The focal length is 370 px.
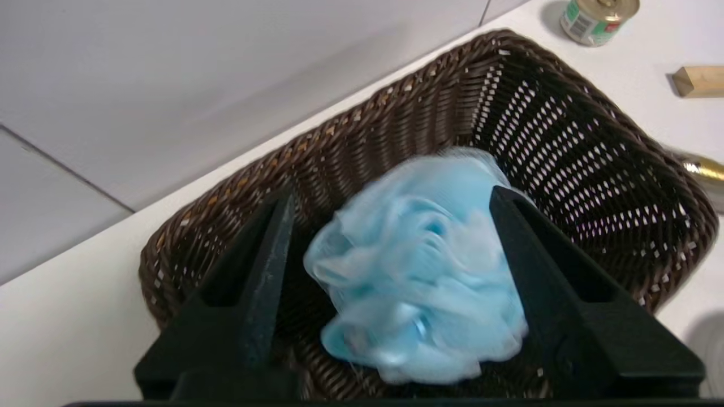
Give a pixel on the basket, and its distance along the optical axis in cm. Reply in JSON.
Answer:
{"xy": [594, 147], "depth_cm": 27.7}

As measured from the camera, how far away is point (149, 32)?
0.685ft

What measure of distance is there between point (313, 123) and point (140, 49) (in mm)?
179

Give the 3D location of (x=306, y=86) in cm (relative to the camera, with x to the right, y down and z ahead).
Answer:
(-4.7, -10.5, 33.3)

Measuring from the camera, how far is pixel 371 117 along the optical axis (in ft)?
0.894

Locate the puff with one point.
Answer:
(415,265)

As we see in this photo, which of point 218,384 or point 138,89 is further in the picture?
point 138,89

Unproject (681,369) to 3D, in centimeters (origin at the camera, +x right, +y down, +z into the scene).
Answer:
(5.5, 2.9, 6.1)

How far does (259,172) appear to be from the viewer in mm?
256

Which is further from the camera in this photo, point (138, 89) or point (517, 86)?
point (517, 86)

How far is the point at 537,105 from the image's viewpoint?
0.986 feet

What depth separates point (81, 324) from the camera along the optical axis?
11.36 inches

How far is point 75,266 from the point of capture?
1.005 feet

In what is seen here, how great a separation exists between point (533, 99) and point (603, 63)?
7.52 inches

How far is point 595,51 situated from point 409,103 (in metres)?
0.287

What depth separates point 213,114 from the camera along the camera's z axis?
293 mm

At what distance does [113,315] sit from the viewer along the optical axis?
292mm

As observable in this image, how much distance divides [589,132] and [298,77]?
238mm

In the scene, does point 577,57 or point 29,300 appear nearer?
point 29,300
